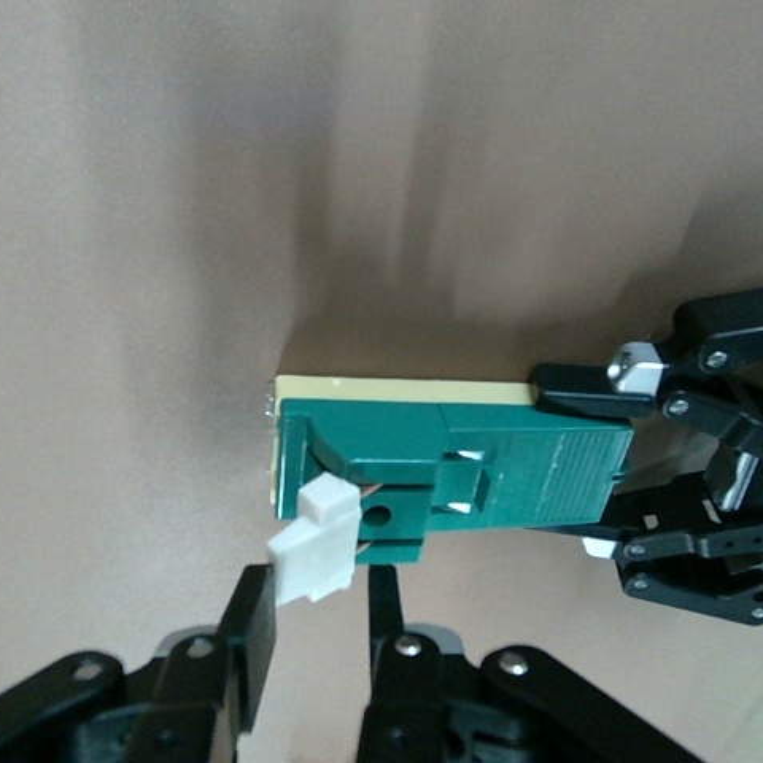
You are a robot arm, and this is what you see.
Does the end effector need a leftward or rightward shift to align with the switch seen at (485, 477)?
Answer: Right.
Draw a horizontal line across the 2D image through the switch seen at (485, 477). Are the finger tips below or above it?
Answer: Below.
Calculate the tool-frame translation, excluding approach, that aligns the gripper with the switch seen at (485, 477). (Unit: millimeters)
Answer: 52mm to the right, then 25mm up.
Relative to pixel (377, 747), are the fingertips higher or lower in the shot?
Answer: Higher.
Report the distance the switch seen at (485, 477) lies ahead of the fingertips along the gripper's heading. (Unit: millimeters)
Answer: 39mm.
